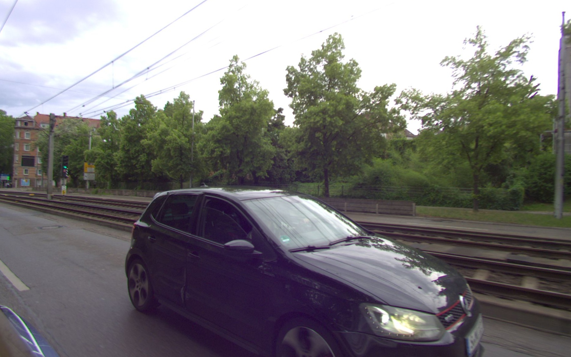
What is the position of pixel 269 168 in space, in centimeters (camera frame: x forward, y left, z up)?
(2786, 141, 90)

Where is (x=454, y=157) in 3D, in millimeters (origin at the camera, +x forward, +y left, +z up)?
(16389, -8647, 1029)

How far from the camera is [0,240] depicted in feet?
26.7

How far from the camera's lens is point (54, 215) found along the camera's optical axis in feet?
46.2

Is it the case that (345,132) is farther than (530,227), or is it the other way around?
(345,132)

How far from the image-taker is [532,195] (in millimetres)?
22142

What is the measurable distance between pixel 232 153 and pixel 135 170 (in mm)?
26690

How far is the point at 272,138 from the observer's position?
30.9 metres

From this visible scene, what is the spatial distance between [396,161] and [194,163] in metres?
21.3

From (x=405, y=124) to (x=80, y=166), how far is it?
54.3 meters

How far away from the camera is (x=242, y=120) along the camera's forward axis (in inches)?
1052

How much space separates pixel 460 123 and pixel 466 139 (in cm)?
145

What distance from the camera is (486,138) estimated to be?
56.9ft

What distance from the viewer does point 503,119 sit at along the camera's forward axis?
14.3 meters

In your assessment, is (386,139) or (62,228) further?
(386,139)

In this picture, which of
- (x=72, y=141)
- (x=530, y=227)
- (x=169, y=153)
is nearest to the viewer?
(x=530, y=227)

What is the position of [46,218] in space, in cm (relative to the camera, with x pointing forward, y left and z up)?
(1357, 1044, -168)

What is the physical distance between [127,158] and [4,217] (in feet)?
95.6

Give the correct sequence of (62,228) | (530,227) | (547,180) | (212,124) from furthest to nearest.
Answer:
(212,124), (547,180), (530,227), (62,228)

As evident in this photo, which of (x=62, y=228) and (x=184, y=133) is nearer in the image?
(x=62, y=228)

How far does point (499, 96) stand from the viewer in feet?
53.8

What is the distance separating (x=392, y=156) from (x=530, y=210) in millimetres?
11992

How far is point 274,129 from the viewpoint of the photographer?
3160 centimetres
